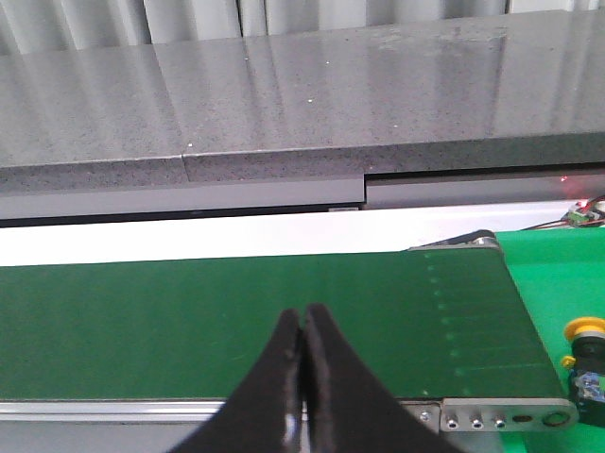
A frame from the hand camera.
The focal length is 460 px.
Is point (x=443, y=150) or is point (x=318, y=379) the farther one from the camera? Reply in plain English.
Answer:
Point (x=443, y=150), I'd say.
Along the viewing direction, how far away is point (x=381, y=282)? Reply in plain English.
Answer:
386 millimetres.
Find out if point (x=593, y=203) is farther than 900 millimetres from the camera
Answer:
no
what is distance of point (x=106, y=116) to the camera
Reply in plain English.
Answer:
Looks like 714 millimetres.
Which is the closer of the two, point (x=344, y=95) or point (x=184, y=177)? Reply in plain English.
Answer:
point (x=184, y=177)
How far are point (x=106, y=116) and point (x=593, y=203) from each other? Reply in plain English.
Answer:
Straight line: 667 millimetres.
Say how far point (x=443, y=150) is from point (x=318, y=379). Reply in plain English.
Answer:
Roughly 496 millimetres.
